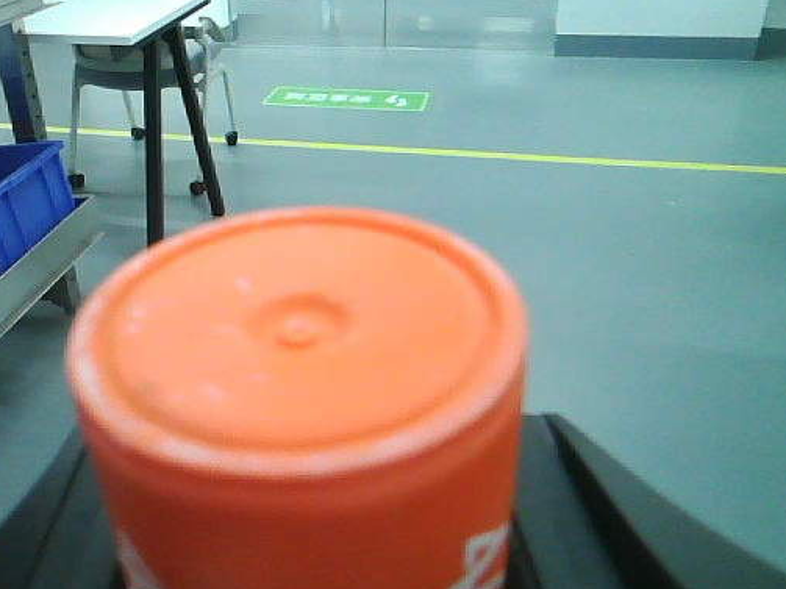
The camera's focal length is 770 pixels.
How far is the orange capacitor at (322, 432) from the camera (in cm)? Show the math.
Actual size: about 4.2 cm
Endpoints: (83, 432), (519, 432)
Apparent size = 519 - 83 = 436 px
Distance = focal length * actual size / apparent size = 770 * 4.2 / 436 = 7.4 cm
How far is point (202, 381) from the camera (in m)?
0.074
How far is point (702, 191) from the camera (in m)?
2.575
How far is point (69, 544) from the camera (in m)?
0.084
